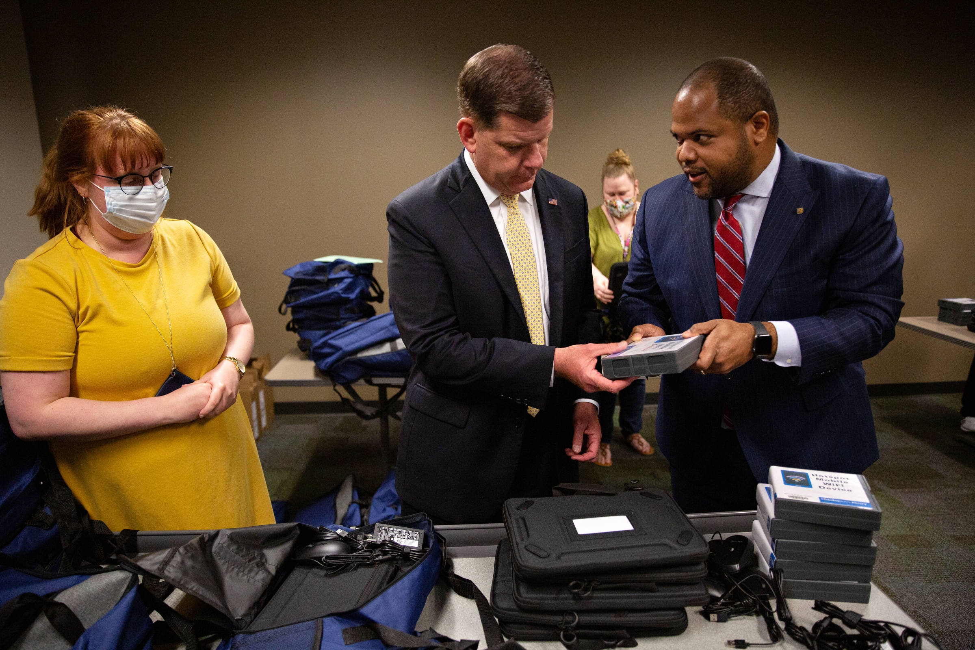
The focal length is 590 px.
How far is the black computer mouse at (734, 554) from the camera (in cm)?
117.4
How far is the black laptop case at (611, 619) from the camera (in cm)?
98.9
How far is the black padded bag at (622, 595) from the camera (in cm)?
97.4
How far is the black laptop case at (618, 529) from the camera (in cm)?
101.8
